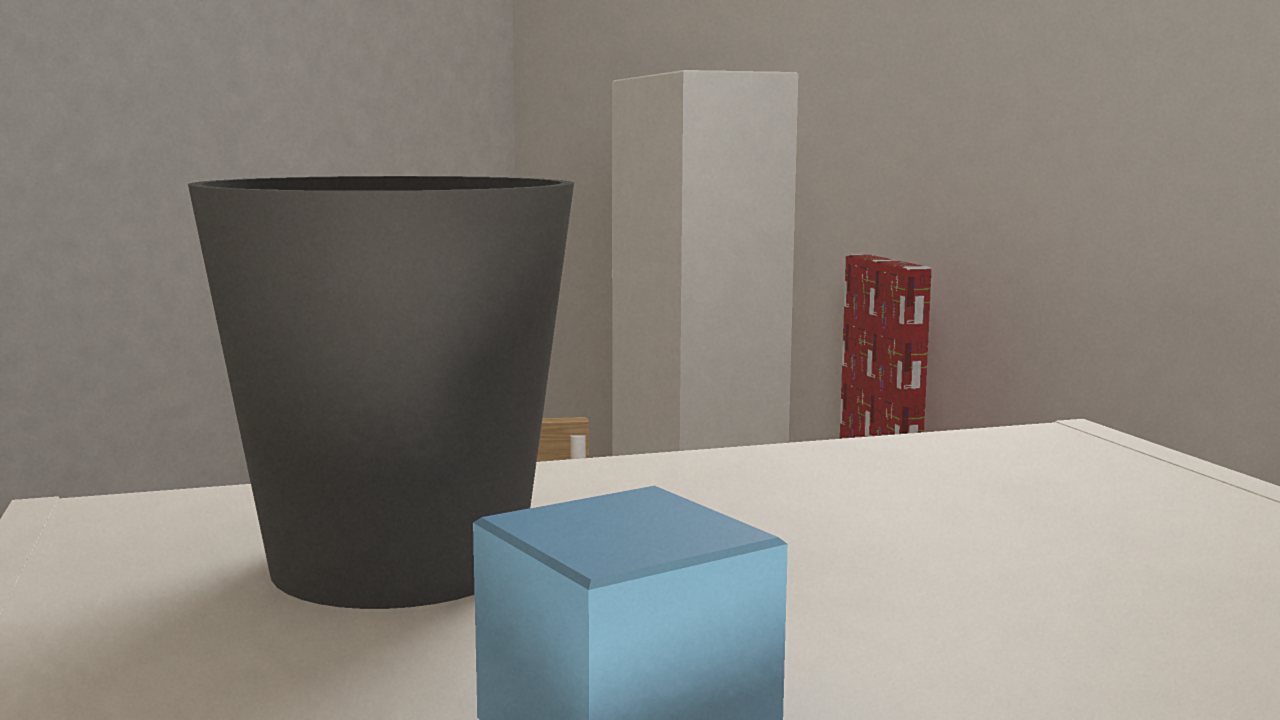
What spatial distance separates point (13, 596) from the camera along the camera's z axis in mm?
297

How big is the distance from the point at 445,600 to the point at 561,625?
0.099 meters

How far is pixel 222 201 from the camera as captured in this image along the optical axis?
0.270 m

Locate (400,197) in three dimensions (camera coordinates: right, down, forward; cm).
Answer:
(-5.0, -3.4, 26.1)

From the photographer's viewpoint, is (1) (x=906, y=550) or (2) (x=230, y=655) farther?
(1) (x=906, y=550)

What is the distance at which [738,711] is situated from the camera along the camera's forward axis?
21.6 centimetres

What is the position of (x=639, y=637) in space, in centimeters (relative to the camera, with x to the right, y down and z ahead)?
(0.0, 4.5, 20.1)

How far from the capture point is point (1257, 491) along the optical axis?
38.7cm

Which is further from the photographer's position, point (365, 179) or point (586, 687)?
point (365, 179)

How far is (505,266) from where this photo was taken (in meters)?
0.278

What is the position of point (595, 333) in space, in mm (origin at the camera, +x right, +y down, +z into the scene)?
(-152, -91, 4260)

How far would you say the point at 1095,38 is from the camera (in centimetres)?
312.6

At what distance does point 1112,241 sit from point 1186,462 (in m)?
2.953

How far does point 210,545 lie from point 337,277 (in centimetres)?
10.9

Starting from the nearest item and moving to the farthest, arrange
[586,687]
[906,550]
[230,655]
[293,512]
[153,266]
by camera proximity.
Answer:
[586,687]
[230,655]
[293,512]
[906,550]
[153,266]

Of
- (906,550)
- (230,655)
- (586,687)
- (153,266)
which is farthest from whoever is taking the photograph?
(153,266)

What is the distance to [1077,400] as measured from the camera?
3283 millimetres

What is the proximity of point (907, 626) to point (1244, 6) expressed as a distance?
309.0 centimetres

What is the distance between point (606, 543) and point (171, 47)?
3418mm

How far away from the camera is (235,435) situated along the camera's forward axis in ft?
11.740

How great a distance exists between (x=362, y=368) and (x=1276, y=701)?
199 millimetres

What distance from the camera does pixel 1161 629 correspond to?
280 mm

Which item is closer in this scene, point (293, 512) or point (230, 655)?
point (230, 655)
